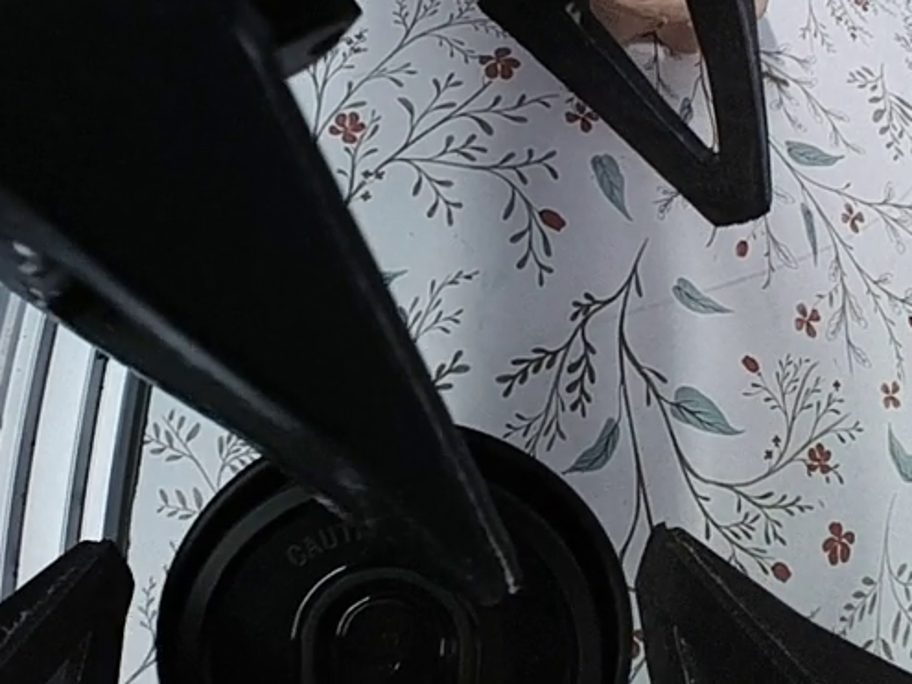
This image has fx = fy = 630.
Tell me the end-effector-frame translation to the lid at (332, 611). Use m.
=> Left by 0.008 meters, down by 0.010 meters, forward by 0.000 meters.
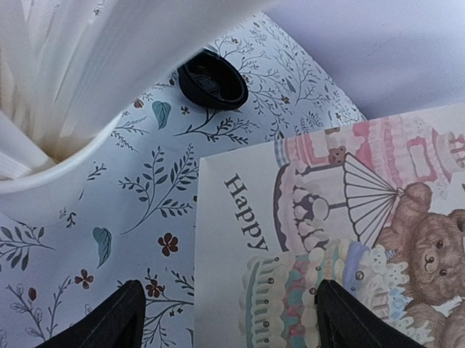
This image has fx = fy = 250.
Tell me the end-effector-frame translation to the loose black lid at (212, 79).
(A) right by 0.022 meters, down by 0.065 meters, forward by 0.237 meters
(B) left by 0.022 meters, down by 0.065 meters, forward by 0.237 meters
(C) left by 0.022 meters, up by 0.065 meters, forward by 0.237 meters
(D) right by 0.022 meters, up by 0.065 meters, forward by 0.237 meters
=> C
